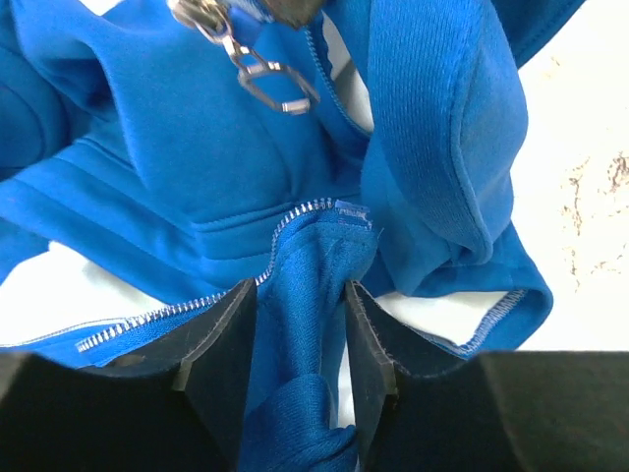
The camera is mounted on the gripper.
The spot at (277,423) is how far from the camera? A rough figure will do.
Around 12 centimetres.
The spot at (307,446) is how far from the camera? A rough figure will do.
Around 12 centimetres.
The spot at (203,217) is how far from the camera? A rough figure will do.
Around 20 centimetres.
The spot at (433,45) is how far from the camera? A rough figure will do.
Around 8 centimetres.
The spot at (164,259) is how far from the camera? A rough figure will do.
Around 24 centimetres.
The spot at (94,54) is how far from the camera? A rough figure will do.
Around 18 centimetres.
